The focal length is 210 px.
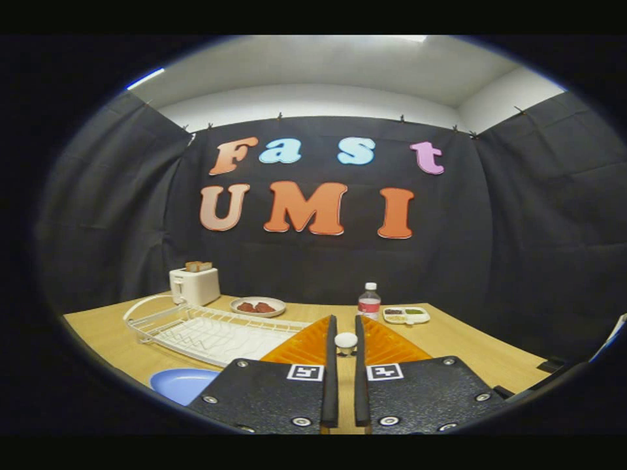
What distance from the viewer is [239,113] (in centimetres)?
117.6

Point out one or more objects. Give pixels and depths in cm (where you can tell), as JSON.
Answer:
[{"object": "white wire dish rack", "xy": [209, 332]}, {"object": "blue plate", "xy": [184, 384]}, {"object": "small bottle", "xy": [369, 301], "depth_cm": 53.9}, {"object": "white toaster", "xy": [195, 285], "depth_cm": 68.8}, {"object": "wooden desk", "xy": [471, 352]}, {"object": "spoon", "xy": [345, 339]}]

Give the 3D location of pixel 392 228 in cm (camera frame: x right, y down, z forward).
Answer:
(34.3, -3.6, 88.4)

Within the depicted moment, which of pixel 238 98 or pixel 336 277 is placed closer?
pixel 336 277

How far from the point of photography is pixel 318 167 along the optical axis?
0.953 meters

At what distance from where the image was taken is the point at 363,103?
3.823ft

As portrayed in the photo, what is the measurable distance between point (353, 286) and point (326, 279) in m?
0.119

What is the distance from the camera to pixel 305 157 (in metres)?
0.967

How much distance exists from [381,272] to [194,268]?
778mm

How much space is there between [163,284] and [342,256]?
979mm

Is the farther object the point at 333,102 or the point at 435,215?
the point at 333,102

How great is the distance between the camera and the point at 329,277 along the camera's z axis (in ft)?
2.924

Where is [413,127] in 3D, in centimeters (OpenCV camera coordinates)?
(51.7, -68.3, 93.4)

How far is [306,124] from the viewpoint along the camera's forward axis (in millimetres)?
998

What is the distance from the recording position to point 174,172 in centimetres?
102.3

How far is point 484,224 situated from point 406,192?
0.463 m

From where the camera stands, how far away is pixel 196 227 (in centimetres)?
100.5
